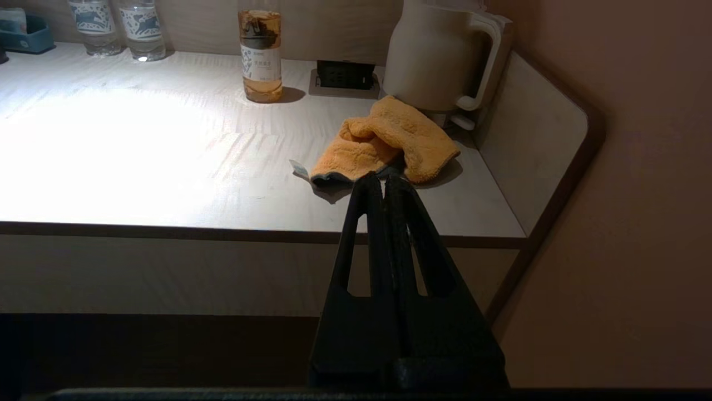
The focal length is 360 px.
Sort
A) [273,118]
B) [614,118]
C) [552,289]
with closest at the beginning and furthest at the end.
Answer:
[614,118] < [552,289] < [273,118]

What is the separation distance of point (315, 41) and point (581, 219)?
23.96 inches

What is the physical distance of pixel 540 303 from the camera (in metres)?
0.428

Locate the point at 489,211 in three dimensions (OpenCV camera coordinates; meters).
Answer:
(0.165, 0.010, 0.445)

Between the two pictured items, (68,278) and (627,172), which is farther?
(68,278)

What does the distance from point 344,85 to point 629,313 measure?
553 mm

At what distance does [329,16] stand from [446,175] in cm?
44.1

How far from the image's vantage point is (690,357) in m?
0.264

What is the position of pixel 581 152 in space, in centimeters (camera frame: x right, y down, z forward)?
(21.5, -4.9, 34.1)

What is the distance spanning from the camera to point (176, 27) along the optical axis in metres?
0.720

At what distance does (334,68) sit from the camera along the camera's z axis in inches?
26.85

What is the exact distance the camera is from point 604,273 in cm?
33.7

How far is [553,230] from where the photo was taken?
40.8 cm

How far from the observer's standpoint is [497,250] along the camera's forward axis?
1.409 ft

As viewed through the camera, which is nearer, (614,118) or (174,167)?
(614,118)

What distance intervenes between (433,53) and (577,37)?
17.6cm

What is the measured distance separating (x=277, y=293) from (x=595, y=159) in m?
0.382

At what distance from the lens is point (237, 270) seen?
16.60 inches

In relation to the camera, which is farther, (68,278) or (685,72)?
(68,278)

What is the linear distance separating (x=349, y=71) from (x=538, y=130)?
15.58 inches

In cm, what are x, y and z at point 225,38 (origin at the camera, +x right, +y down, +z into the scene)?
(-27.0, -34.0, 73.9)

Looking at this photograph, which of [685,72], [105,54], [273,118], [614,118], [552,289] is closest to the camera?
[685,72]

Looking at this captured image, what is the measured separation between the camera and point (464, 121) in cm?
53.2
